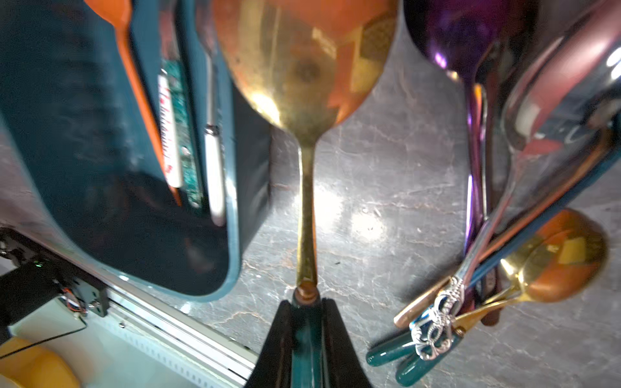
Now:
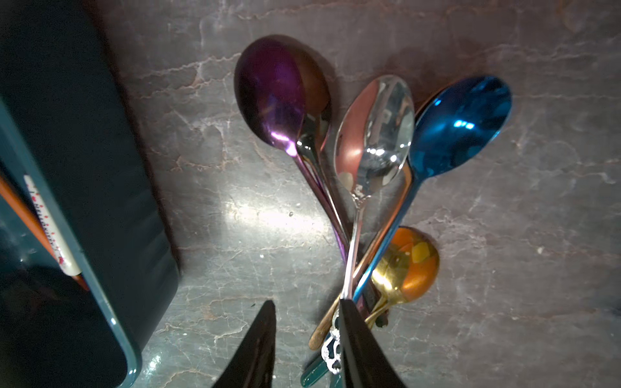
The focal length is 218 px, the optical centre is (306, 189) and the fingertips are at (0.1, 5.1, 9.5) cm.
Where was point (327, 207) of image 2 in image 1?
[475, 162]
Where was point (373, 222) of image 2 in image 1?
[523, 195]
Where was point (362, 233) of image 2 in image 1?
[507, 206]
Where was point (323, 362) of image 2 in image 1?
[410, 344]
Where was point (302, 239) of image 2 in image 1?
[420, 199]
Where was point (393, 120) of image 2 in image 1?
out of view
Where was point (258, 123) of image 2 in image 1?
[430, 38]
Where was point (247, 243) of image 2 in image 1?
[352, 192]
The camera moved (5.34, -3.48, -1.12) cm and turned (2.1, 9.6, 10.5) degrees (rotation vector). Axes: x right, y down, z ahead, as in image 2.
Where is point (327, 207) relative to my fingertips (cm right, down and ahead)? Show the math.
Same point in image 1: (475, 162)
Lens distortion: small
Corrected for the turn = (475, 162) rotated by (-2.1, -9.6, -10.5) degrees = (416, 148)
Shift in x = 416 - 327 = 89 px
Pixels from centre = 416 - 306 = 110 px
Depth = (focal length * move right - pixels from centre * move ahead) / shift = (218 * 5.34 - 110 * (-1.12)) / 89 = (1164.12 - (-123.2)) / 89 = 1287.32 / 89 = 14.5 cm
Right of the camera = (x - centre x) * depth / focal length = (327 - 306) * 14.5 / 218 = 1.4 cm
Down from the camera = (y - centre y) * depth / focal length = (207 - 189) * 14.5 / 218 = 1.2 cm
Offset = (right, down, depth) - fingertips = (1.4, 1.2, 14.5) - (0.1, 5.1, 9.5) = (1.3, -3.9, 5.0) cm
Between the fingers? no
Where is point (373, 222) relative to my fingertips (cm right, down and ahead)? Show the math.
Same point in image 1: (523, 195)
Lens distortion: small
Corrected for the turn = (523, 195) rotated by (-2.1, -9.6, -10.5) degrees = (459, 170)
Shift in x = 459 - 373 = 86 px
Pixels from centre = 459 - 306 = 153 px
Depth = (focal length * move right - pixels from centre * move ahead) / shift = (218 * 5.34 - 153 * (-1.12)) / 86 = (1164.12 - (-171.36)) / 86 = 1335.48 / 86 = 15.5 cm
Right of the camera ≈ 4.8 cm
Down from the camera ≈ 2.2 cm
Offset = (right, down, depth) - fingertips = (4.8, 2.2, 15.5) - (0.1, 5.1, 9.5) = (4.7, -2.9, 6.0) cm
Between the fingers? no
